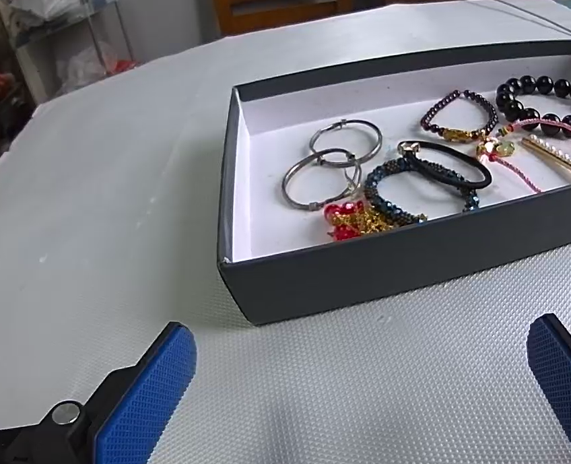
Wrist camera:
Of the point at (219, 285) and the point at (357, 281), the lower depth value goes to the point at (357, 281).
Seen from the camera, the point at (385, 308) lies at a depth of 170 millimetres.
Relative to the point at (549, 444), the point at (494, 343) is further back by 36 millimetres.
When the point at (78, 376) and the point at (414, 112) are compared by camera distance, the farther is the point at (414, 112).
